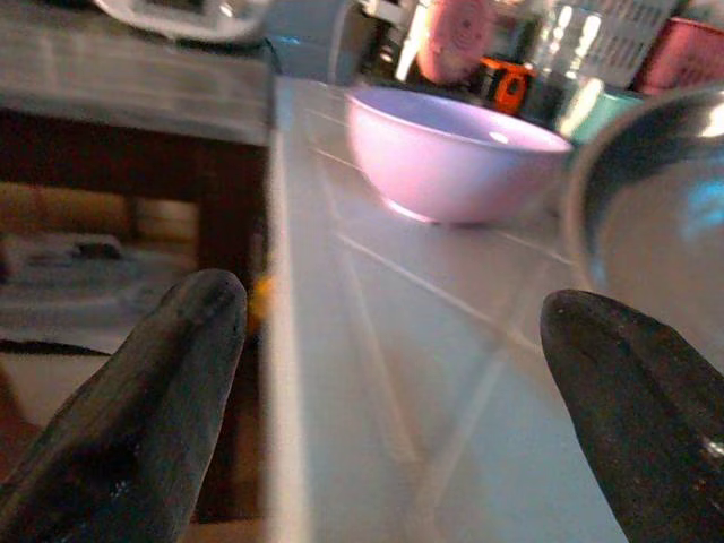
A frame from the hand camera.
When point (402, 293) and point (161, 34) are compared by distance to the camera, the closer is point (402, 293).
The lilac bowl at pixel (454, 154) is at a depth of 233mm.
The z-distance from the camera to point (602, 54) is 765mm.
